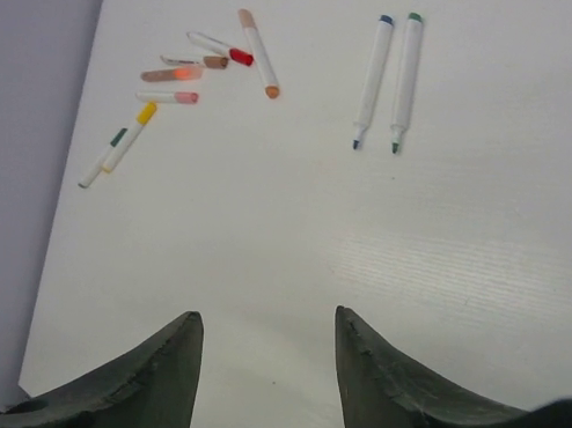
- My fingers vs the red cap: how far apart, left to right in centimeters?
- Left: 4.0 centimeters
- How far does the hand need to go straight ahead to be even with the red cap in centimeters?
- About 39.7 centimeters
